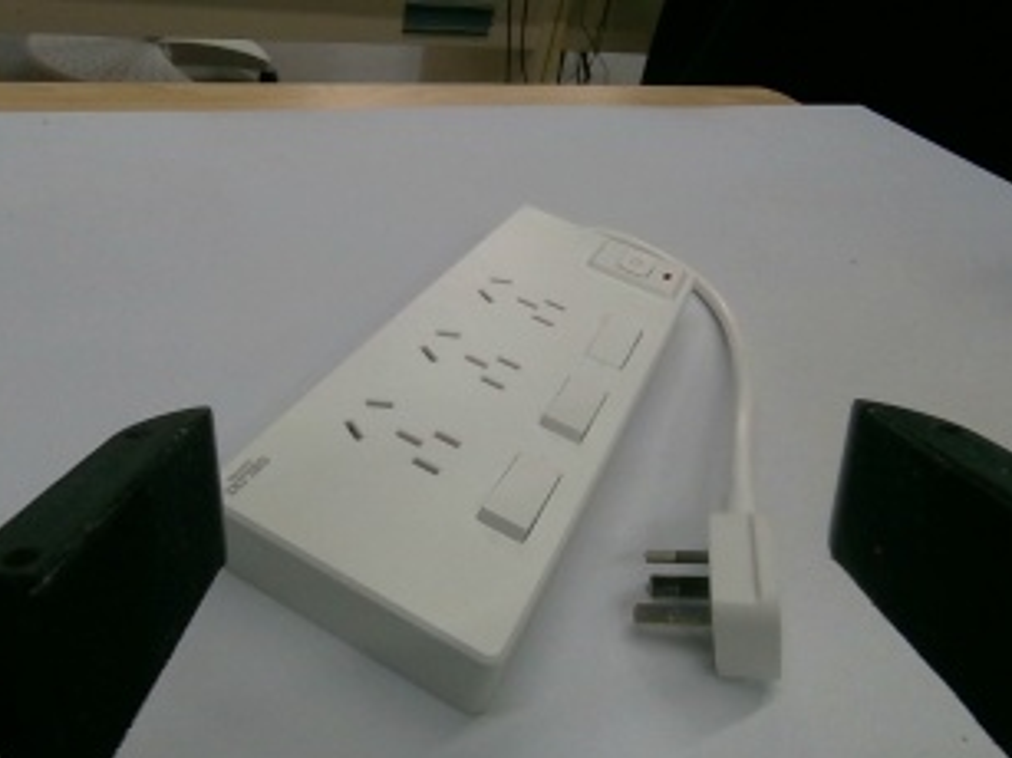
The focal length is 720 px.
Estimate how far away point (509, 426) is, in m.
0.215
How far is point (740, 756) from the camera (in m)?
0.177
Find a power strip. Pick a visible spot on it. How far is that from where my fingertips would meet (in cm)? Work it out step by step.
Where the fingertips would meet: pixel (513, 443), depth ≈ 11.4 cm
Power strip: pixel (410, 489), depth ≈ 19.1 cm
Ahead = object depth − fingertip depth = 19.1 − 11.4 = 7.7 cm
Right of the fingertips ≈ -2.1 cm
Down from the fingertips ≈ 1.7 cm
Distance = √(ahead² + right² + down²) = √(7.7² + (-2.1)² + 1.7²) = 8.2 cm
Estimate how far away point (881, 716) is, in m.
0.192
